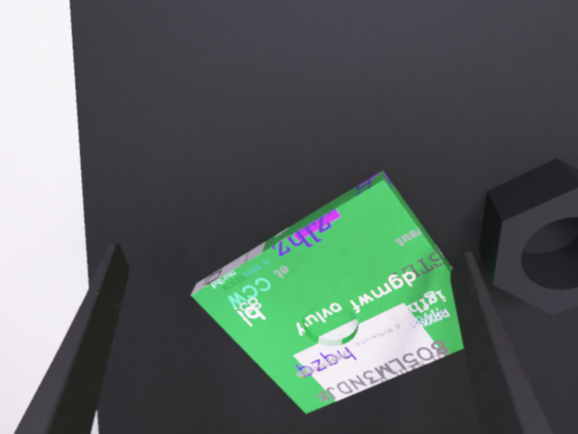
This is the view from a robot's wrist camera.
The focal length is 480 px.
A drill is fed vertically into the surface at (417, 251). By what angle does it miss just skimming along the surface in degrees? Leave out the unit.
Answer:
90
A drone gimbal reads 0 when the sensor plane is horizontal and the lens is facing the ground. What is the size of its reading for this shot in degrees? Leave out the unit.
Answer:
29
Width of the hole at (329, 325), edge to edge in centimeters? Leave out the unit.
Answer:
2.1
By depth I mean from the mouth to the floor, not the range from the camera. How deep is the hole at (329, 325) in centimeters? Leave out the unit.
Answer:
0.4
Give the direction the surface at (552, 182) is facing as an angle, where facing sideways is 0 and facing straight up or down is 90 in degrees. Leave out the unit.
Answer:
0
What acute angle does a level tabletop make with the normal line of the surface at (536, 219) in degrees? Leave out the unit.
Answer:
90
